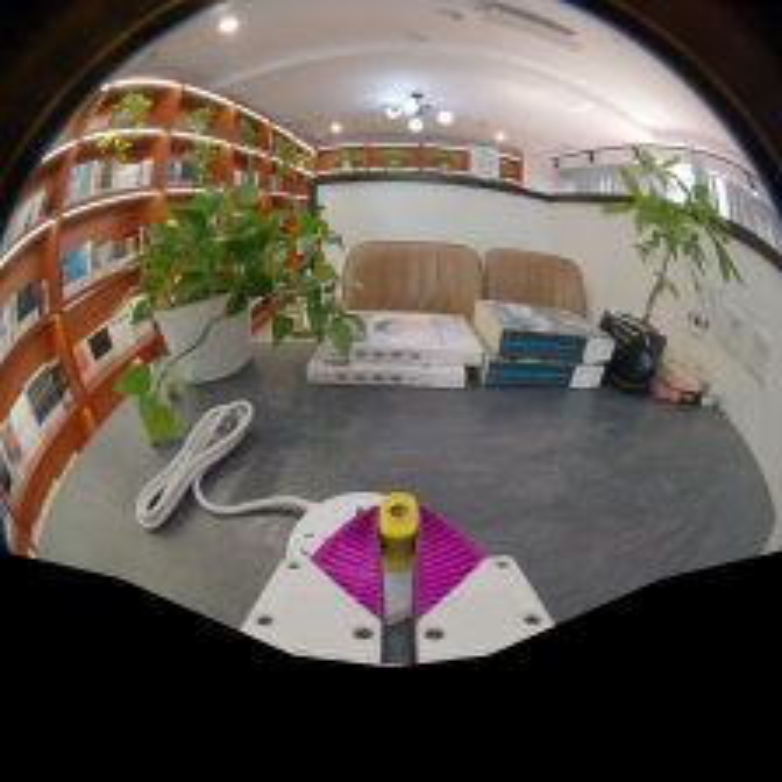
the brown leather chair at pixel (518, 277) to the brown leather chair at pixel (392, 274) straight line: 428 mm
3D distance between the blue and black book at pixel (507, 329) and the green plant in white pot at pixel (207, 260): 384 mm
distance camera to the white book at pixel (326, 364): 408 mm
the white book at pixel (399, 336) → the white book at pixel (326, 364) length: 109 mm
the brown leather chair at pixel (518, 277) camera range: 913 mm
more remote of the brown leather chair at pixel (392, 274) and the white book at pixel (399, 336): the brown leather chair
